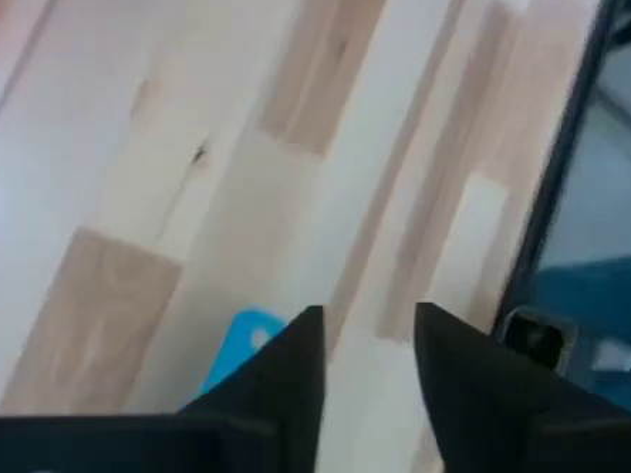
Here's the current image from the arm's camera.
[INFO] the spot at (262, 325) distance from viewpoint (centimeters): 21
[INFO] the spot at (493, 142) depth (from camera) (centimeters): 28
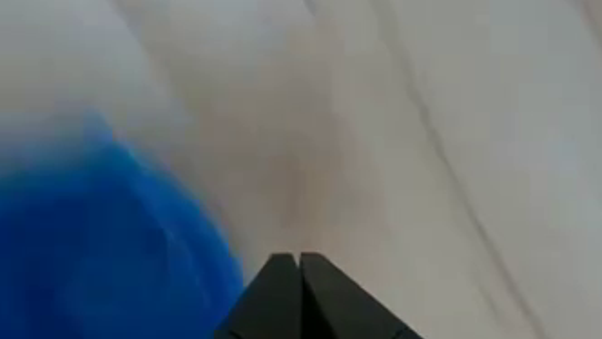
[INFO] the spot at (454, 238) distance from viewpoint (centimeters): 18
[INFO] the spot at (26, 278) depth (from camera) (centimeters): 16
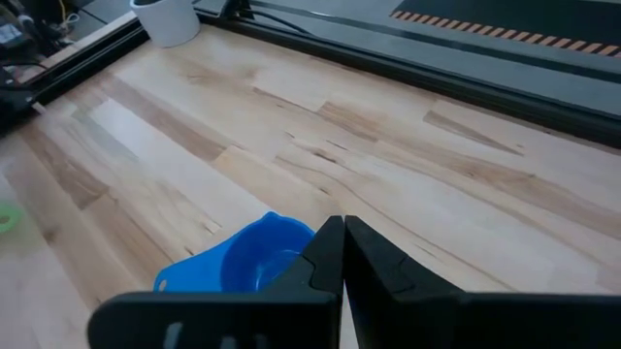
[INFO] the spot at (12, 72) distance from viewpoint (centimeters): 58
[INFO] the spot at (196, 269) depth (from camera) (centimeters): 24
